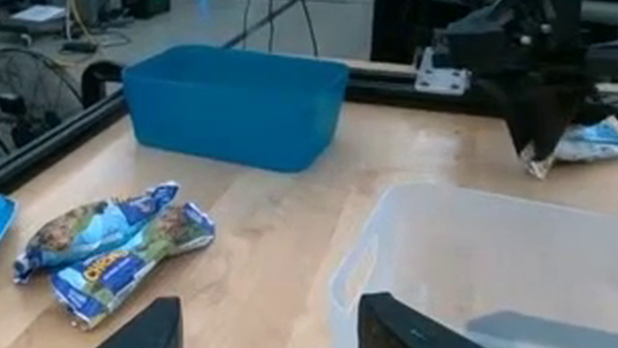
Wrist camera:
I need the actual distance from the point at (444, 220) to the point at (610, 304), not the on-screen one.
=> approximately 3.7 inches
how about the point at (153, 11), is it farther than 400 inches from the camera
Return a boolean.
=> false
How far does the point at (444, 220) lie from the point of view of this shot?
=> approximately 14.2 inches
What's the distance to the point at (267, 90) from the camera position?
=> approximately 26.0 inches
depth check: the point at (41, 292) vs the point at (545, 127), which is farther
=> the point at (545, 127)
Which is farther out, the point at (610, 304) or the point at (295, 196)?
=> the point at (295, 196)
